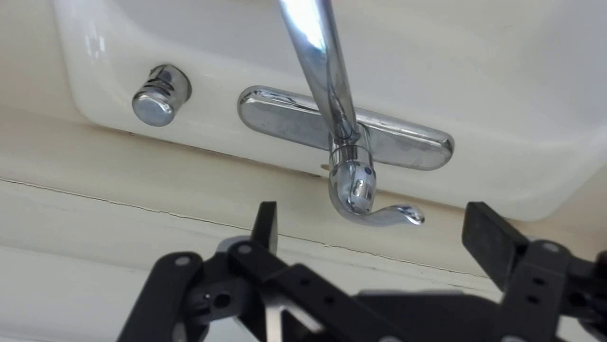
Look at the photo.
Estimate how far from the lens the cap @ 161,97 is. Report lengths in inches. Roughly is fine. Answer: 13 in
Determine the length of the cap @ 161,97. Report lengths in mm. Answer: 68 mm
